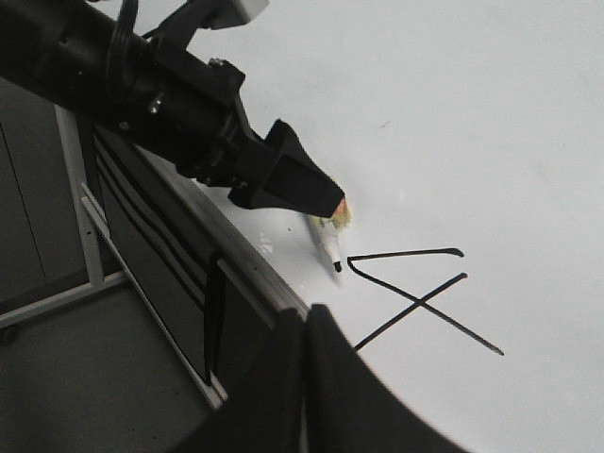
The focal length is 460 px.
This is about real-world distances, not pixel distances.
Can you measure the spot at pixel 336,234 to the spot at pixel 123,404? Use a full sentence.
Measured in 3D, the distance from the spot at pixel 336,234 to the spot at pixel 123,404 is 1044 mm.
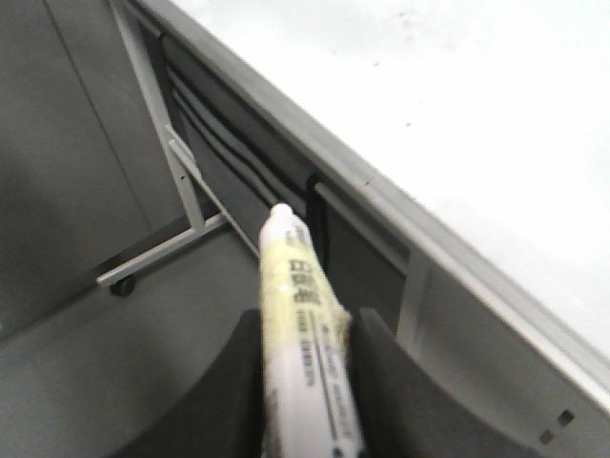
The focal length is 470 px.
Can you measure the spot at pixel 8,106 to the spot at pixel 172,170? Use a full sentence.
Measured in 3D, the distance from the spot at pixel 8,106 to the spot at pixel 172,170 is 373 mm.
